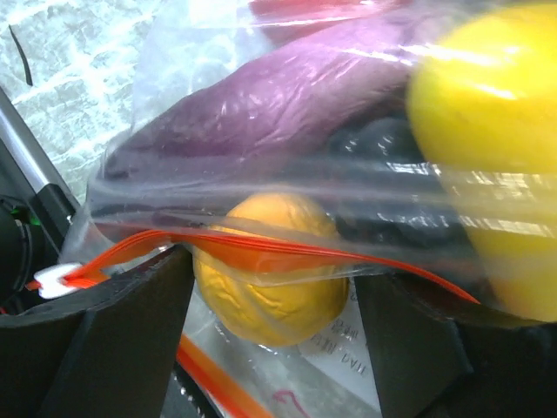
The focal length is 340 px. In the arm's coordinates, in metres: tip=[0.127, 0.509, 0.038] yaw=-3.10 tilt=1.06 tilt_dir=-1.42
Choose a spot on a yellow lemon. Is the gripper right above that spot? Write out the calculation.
Yellow lemon: pixel (275, 315)
Going straight down, the gripper lands at: (273, 249)
Gap right in the picture ≈ 0.007 m
Gap up in the picture ≈ -0.025 m
Picture right, in the arm's axes = (cos(yaw), sin(yaw)) = (cos(-3.10), sin(-3.10)) = (-0.999, -0.042)
Picture up, in the arm's axes = (-sin(yaw), cos(yaw)) = (0.042, -0.999)
Move = gap right × picture right + gap up × picture up = 0.007 × (-0.999, -0.042) + (-0.025) × (0.042, -0.999) = (-0.008, 0.025) m
New position = tip + move = (0.127, 0.509) + (-0.008, 0.025) = (0.119, 0.534) m
Length of the move = √((-0.008)² + 0.025²) = 0.026 m
Lined up (within 0.02 m)? 0.026 ≥ 0.02, so no
